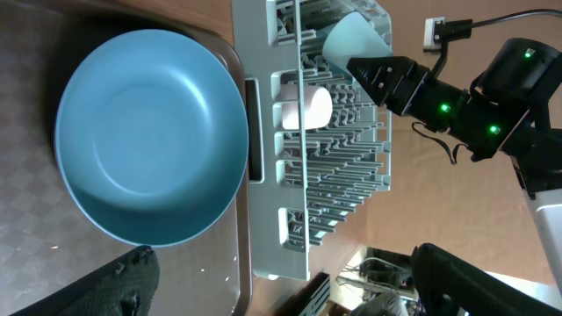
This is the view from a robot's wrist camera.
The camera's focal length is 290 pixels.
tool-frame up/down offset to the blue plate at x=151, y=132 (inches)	1.4 down
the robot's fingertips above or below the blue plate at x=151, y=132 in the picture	below
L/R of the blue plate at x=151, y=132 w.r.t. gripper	left
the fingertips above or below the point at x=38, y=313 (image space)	above
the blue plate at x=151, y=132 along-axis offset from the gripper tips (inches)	8.3
